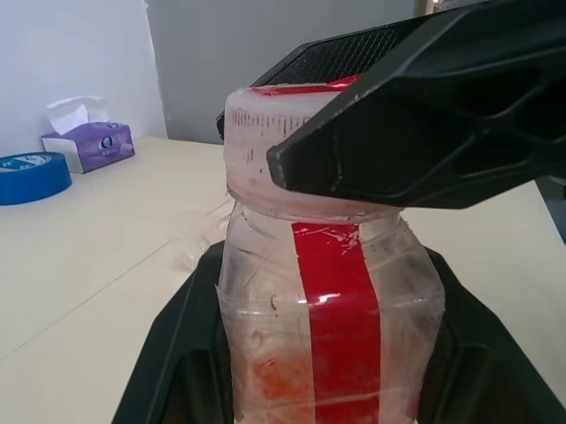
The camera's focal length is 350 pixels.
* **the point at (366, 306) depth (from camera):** 5.6 cm.
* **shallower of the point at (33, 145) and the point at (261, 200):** The point at (261, 200).
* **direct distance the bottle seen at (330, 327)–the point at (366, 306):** 0.7 cm.
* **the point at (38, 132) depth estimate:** 61.8 cm.
